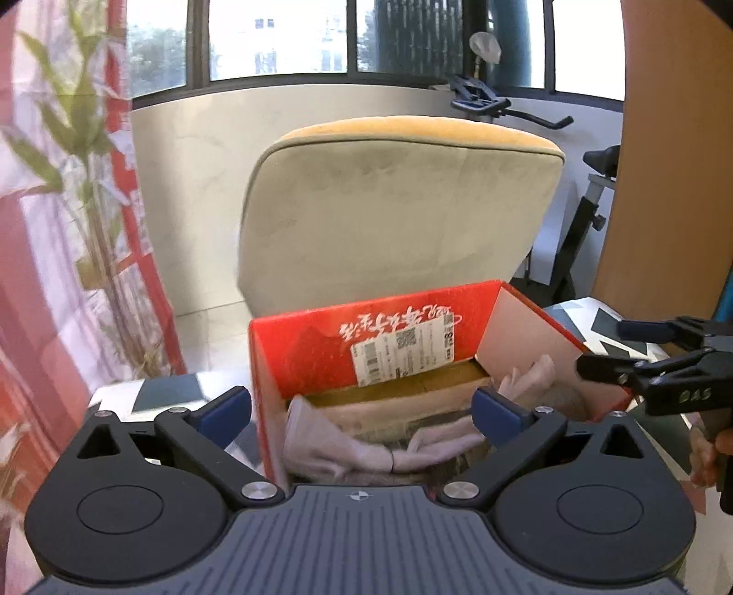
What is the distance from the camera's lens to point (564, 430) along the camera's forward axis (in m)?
0.08

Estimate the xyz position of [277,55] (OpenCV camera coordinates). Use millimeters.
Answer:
(-384, -1173, 1231)

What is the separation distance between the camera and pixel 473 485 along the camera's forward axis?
2.39 inches

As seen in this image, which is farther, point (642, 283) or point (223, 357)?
point (223, 357)

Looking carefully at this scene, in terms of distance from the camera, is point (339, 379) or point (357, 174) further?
point (339, 379)

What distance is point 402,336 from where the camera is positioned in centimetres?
39.0

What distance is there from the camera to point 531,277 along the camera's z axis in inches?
45.58

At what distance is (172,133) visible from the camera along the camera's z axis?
1.13m

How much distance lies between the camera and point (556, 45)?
3.478 feet

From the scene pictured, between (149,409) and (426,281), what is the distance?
404mm

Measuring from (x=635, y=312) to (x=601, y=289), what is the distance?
103 mm

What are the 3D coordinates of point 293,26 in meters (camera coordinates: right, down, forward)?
(-0.317, -1.326, 1.174)

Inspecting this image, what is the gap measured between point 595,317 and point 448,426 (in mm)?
467

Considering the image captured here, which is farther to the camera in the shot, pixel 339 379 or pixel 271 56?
pixel 271 56

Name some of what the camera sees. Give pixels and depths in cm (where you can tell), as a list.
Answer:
- red cardboard box (311, 357): 36.7 cm
- exercise bike (586, 220): 91.8 cm
- wooden panel (664, 183)
- plant (91, 183): 40.0 cm

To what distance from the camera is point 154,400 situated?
39.3cm

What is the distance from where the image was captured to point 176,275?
1451 millimetres

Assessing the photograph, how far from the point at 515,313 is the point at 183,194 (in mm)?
1397
